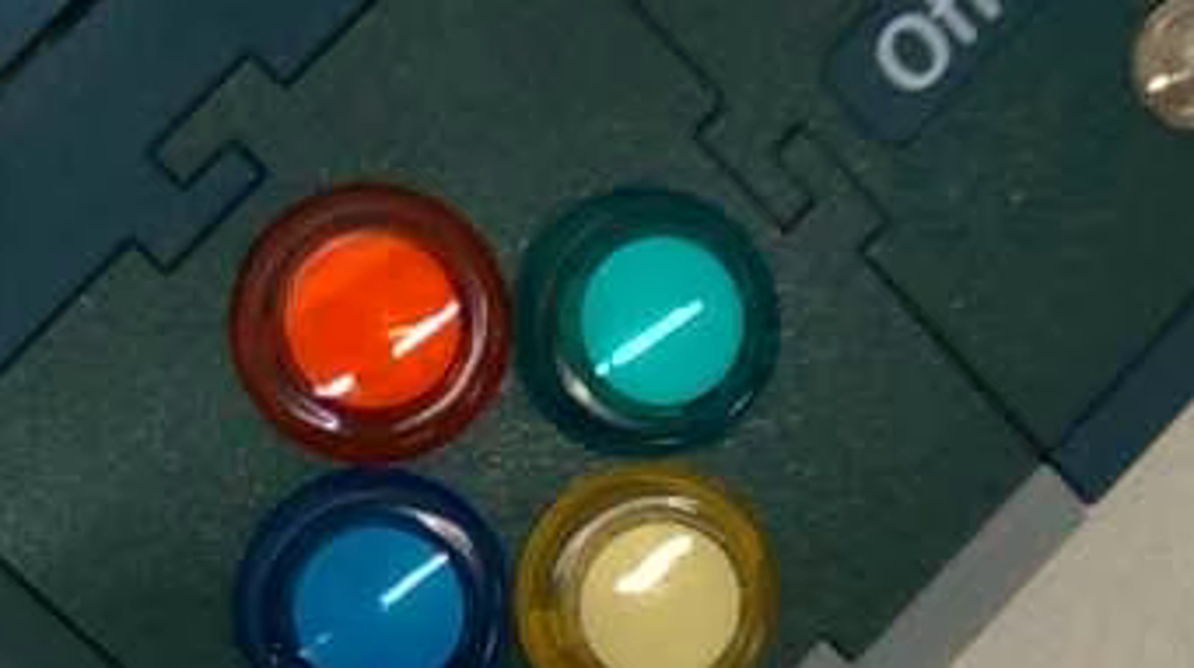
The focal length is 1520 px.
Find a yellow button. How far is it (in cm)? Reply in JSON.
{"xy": [649, 603], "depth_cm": 18.1}
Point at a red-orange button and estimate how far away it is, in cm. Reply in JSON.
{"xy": [369, 323], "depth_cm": 17.2}
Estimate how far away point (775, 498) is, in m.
0.191
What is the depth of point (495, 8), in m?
0.178
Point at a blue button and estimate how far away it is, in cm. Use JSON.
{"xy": [369, 603], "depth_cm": 17.5}
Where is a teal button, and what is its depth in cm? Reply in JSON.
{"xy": [642, 313], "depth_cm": 17.7}
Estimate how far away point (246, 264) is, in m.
0.174
